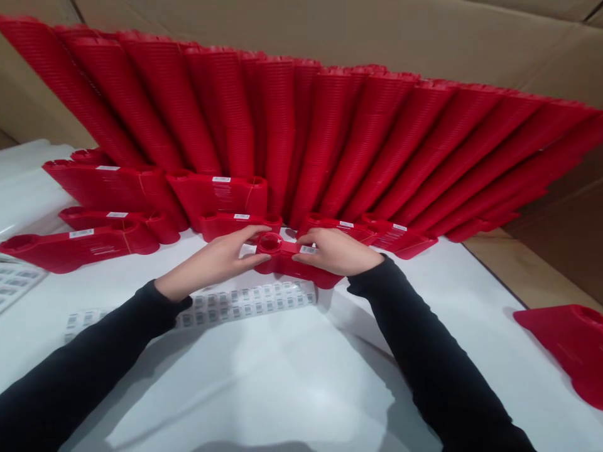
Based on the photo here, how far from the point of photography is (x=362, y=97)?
0.252 m

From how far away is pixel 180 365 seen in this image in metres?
0.229

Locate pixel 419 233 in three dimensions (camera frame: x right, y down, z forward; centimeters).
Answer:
(21.9, 1.8, 38.8)

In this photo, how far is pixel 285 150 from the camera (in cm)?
29.6

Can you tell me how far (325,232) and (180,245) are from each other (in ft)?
0.943

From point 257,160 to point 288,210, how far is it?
15.1 centimetres

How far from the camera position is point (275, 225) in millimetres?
340

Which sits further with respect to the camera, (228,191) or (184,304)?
(228,191)

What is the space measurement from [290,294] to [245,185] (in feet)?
0.762

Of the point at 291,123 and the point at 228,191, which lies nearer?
the point at 291,123

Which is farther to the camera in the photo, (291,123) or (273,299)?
(273,299)

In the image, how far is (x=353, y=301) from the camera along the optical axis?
1.103ft

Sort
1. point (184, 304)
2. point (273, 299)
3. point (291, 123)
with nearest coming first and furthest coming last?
point (184, 304)
point (291, 123)
point (273, 299)

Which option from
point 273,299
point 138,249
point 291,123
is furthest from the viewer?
point 138,249

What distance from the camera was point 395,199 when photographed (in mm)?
397

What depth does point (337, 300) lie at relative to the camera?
13.08 inches

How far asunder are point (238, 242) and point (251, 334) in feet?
0.572

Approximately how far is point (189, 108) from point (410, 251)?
1.574ft

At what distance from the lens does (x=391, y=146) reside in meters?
0.305

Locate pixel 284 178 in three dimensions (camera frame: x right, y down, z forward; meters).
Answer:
(-0.030, -0.109, 0.338)

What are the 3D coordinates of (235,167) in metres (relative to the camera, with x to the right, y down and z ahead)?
(-0.102, -0.121, 0.301)

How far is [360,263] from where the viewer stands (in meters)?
0.211

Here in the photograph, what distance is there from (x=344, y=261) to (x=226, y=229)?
0.233 meters
